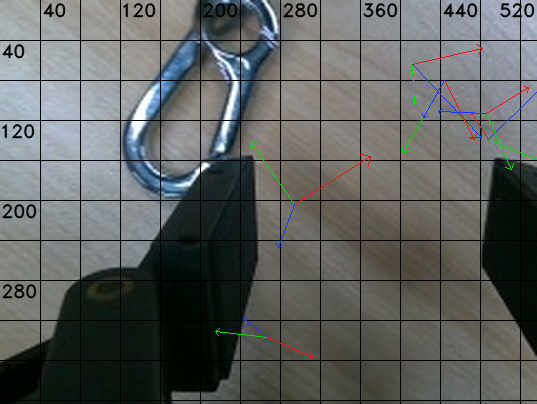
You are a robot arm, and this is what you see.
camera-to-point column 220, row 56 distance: 113 millimetres
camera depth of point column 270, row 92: 118 millimetres
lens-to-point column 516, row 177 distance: 85 millimetres
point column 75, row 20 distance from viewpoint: 120 millimetres
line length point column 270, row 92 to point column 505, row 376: 87 millimetres
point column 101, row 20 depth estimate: 119 millimetres
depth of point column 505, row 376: 120 millimetres
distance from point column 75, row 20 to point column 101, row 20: 6 millimetres
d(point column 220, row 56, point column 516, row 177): 66 millimetres
